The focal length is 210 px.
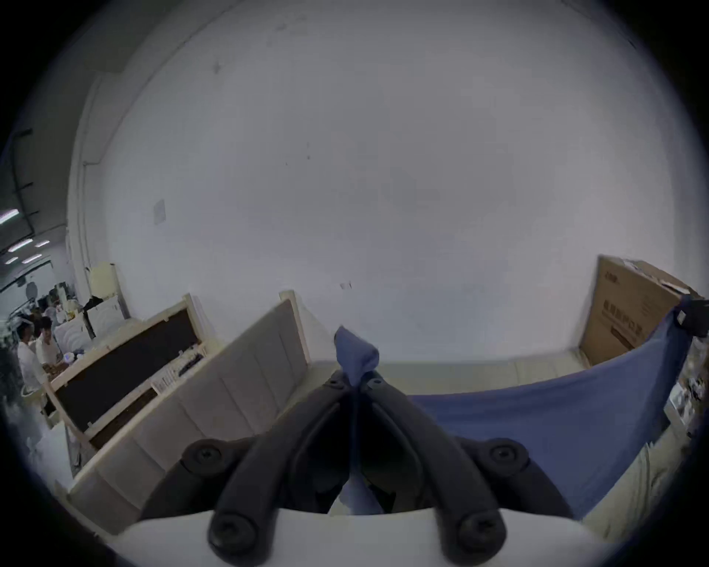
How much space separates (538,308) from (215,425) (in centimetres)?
127.9

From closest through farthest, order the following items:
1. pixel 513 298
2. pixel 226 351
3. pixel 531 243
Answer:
1. pixel 226 351
2. pixel 531 243
3. pixel 513 298

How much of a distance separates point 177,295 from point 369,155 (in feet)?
5.21

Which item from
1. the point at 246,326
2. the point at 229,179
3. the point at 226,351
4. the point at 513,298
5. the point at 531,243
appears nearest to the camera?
the point at 226,351

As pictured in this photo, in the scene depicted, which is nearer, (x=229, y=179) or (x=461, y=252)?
(x=461, y=252)

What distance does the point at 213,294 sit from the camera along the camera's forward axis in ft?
3.59

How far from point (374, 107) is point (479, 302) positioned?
34.55 inches

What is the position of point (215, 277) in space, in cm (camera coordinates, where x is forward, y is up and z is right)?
(104.4, 4.3, -80.2)

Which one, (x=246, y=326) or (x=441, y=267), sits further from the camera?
(x=246, y=326)

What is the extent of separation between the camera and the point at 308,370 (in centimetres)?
96.9

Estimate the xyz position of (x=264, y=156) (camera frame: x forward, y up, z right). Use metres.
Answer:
(0.762, 0.565, -0.399)

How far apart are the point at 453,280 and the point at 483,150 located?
1.710 ft

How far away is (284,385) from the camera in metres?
0.79

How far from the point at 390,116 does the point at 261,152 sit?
56.5 centimetres

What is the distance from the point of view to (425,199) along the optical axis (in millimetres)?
696

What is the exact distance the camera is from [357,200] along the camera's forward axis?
2.480 ft

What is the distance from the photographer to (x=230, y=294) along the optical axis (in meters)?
1.05

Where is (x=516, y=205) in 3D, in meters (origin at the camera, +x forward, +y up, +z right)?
(0.605, 0.300, 0.612)

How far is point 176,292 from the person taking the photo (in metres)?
1.20

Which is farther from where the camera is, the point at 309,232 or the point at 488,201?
the point at 309,232

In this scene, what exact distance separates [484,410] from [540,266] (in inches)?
24.12

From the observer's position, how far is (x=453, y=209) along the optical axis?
681 millimetres

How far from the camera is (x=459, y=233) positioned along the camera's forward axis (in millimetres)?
705
